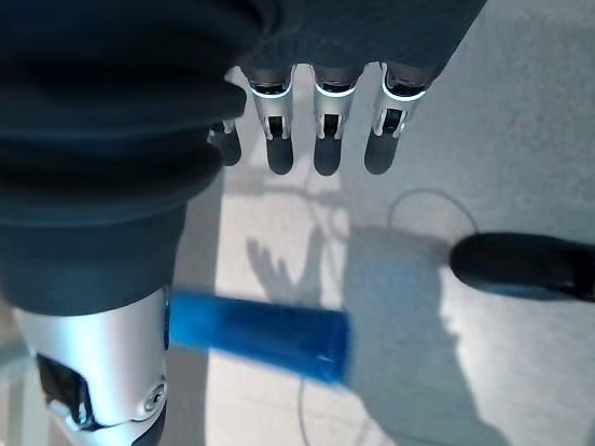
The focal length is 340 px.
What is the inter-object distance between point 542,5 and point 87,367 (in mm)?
542

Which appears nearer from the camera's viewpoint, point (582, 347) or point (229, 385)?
point (582, 347)

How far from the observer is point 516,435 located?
0.373 m

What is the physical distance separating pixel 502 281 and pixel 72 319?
41.3 centimetres

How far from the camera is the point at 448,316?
404 mm

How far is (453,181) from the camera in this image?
0.418m

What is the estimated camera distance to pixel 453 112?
0.423 m

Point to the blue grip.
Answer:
[264, 331]

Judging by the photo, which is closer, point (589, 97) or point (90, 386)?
point (90, 386)

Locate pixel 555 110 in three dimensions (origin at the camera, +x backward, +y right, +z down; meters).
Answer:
(-0.396, 0.288, -0.125)

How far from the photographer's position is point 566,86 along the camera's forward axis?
395 millimetres

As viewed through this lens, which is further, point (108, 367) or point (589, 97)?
point (589, 97)

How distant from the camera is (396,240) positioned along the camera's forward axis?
42.3cm

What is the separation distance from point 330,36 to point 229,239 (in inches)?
15.03

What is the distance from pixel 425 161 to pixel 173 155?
0.412 meters

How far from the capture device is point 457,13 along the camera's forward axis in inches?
3.33

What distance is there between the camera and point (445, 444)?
0.388m

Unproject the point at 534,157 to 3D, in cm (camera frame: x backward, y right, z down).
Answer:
(-39.9, 26.7, -7.3)
